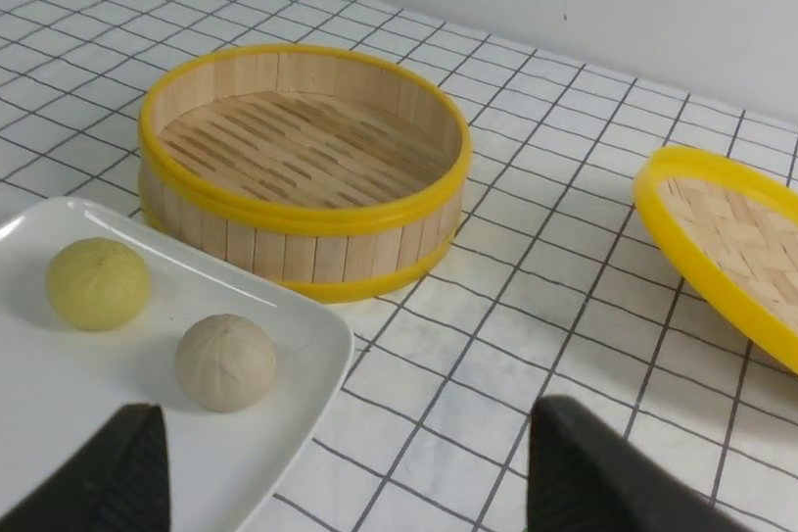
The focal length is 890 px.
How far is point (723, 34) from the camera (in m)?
0.778
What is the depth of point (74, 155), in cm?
65.1
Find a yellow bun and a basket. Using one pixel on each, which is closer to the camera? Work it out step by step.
Yellow bun: pixel (99, 271), depth: about 48.6 cm
Basket: pixel (307, 142), depth: about 64.1 cm
Compare the depths: 48.6 < 64.1
Closer: yellow bun
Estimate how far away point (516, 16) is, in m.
0.868
